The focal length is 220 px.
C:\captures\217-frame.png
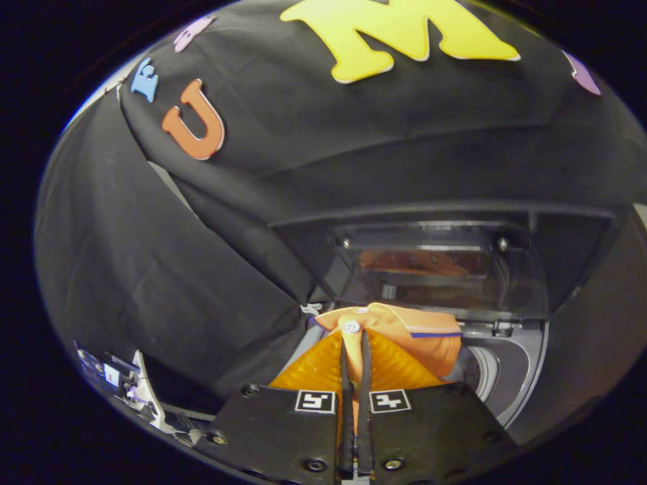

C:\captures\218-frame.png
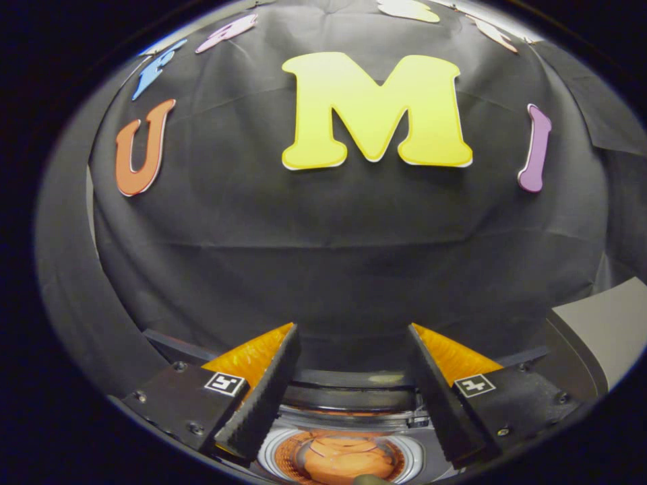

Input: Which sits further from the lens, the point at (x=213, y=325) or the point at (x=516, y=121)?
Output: The point at (x=213, y=325).
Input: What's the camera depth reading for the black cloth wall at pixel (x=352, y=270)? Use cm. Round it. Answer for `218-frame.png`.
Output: 45 cm.
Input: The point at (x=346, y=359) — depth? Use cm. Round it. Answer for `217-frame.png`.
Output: 11 cm.
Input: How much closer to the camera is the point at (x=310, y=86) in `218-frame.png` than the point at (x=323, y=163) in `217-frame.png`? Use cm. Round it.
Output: 19 cm.
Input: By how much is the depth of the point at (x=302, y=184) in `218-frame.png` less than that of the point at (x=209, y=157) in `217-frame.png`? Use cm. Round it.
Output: 20 cm.
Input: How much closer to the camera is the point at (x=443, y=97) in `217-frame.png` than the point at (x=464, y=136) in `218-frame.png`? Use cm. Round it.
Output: 5 cm.
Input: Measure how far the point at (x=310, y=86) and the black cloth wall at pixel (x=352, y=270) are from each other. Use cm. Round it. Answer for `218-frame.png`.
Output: 45 cm.
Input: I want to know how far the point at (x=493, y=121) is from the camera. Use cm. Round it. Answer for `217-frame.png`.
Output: 25 cm.
